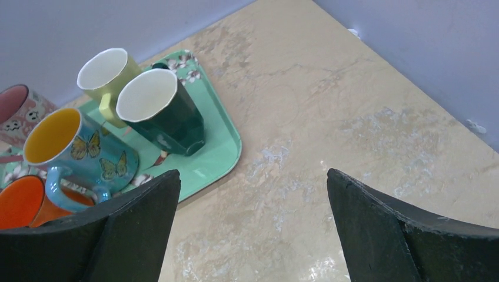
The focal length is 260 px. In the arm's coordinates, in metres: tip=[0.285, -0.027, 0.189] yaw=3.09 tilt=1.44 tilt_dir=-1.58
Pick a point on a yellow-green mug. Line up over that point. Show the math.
Yellow-green mug: pixel (111, 69)
Going straight down, the gripper lands at: (298, 255)
Error right in the picture: about -0.220 m
Error up in the picture: about 0.235 m
Picture right, in the arm's axes = (cos(yaw), sin(yaw)) = (cos(3.09), sin(3.09)) = (-0.999, 0.052)
Picture up, in the arm's axes = (-sin(yaw), cos(yaw)) = (-0.052, -0.999)
Move = error right * picture right + error up * picture up = -0.220 * (-0.999, 0.052) + 0.235 * (-0.052, -0.999) = (0.208, -0.246) m
New position = tip + move = (0.285, -0.027) + (0.208, -0.246) = (0.493, -0.273) m
Length of the move = sqrt(0.208^2 + (-0.246)^2) = 0.322 m
Lined up to begin with (within 0.02 m)? 0.322 >= 0.02, so no
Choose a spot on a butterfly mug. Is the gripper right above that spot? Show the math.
Butterfly mug: pixel (73, 148)
Going straight down, the gripper lands at: (298, 255)
Error right in the picture: about -0.234 m
Error up in the picture: about 0.106 m
Picture right, in the arm's axes = (cos(yaw), sin(yaw)) = (cos(3.09), sin(3.09)) = (-0.999, 0.052)
Picture up, in the arm's axes = (-sin(yaw), cos(yaw)) = (-0.052, -0.999)
Move = error right * picture right + error up * picture up = -0.234 * (-0.999, 0.052) + 0.106 * (-0.052, -0.999) = (0.228, -0.118) m
New position = tip + move = (0.285, -0.027) + (0.228, -0.118) = (0.513, -0.145) m
Length of the move = sqrt(0.228^2 + (-0.118)^2) = 0.257 m
Lined up (within 0.02 m)? 0.257 >= 0.02, so no
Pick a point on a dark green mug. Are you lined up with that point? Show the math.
Dark green mug: pixel (156, 108)
Going straight down, the gripper lands at: (298, 255)
Error right in the picture: about -0.127 m
Error up in the picture: about 0.139 m
Picture right, in the arm's axes = (cos(yaw), sin(yaw)) = (cos(3.09), sin(3.09)) = (-0.999, 0.052)
Picture up, in the arm's axes = (-sin(yaw), cos(yaw)) = (-0.052, -0.999)
Move = error right * picture right + error up * picture up = -0.127 * (-0.999, 0.052) + 0.139 * (-0.052, -0.999) = (0.120, -0.145) m
New position = tip + move = (0.285, -0.027) + (0.120, -0.145) = (0.405, -0.172) m
Length of the move = sqrt(0.120^2 + (-0.145)^2) = 0.188 m
Lined up (within 0.02 m)? 0.188 >= 0.02, so no
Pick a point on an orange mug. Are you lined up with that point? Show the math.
Orange mug: pixel (21, 195)
Going straight down, the gripper lands at: (298, 255)
Error right in the picture: about -0.342 m
Error up in the picture: about 0.075 m
Picture right, in the arm's axes = (cos(yaw), sin(yaw)) = (cos(3.09), sin(3.09)) = (-0.999, 0.052)
Picture up, in the arm's axes = (-sin(yaw), cos(yaw)) = (-0.052, -0.999)
Move = error right * picture right + error up * picture up = -0.342 * (-0.999, 0.052) + 0.075 * (-0.052, -0.999) = (0.338, -0.093) m
New position = tip + move = (0.285, -0.027) + (0.338, -0.093) = (0.623, -0.120) m
Length of the move = sqrt(0.338^2 + (-0.093)^2) = 0.351 m
Lined up (within 0.02 m)? 0.351 >= 0.02, so no
